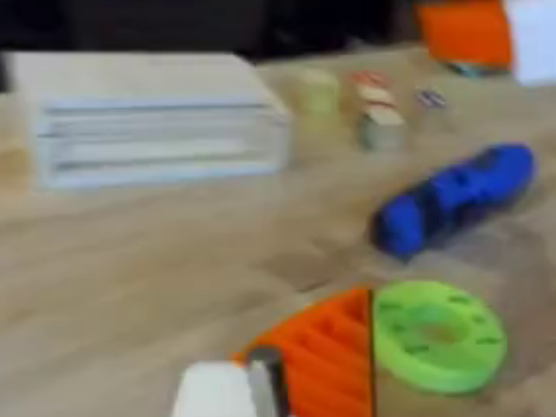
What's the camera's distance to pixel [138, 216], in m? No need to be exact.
Somewhere near 0.52 metres.
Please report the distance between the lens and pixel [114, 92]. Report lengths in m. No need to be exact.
Close to 0.55 metres.
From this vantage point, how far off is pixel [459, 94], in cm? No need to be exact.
I'd estimate 80 centimetres.
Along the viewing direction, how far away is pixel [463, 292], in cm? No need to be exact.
About 47 centimetres.
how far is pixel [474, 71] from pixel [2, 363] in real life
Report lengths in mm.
Straight line: 659 millimetres.
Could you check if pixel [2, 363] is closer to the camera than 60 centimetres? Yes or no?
yes
